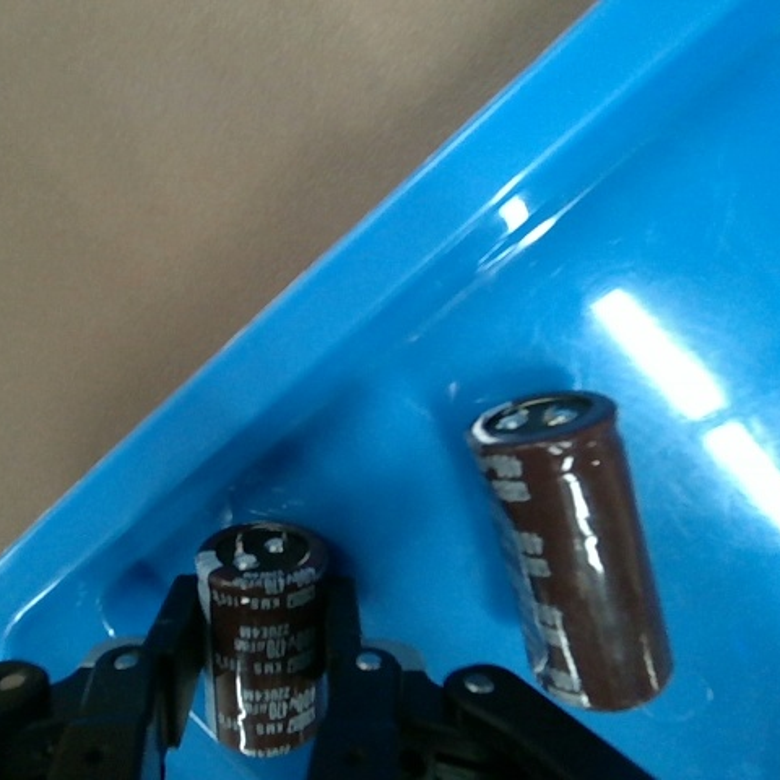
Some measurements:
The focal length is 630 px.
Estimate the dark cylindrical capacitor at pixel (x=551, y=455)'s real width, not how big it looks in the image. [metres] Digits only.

0.025

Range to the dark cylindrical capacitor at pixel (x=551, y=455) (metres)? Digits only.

0.114

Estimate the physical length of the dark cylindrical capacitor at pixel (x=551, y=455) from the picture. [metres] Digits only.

0.064

